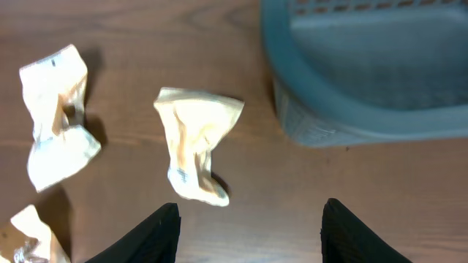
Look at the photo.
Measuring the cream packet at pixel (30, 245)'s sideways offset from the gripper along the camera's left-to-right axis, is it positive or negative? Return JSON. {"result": "negative"}
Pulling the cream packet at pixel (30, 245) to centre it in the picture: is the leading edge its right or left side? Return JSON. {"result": "right"}
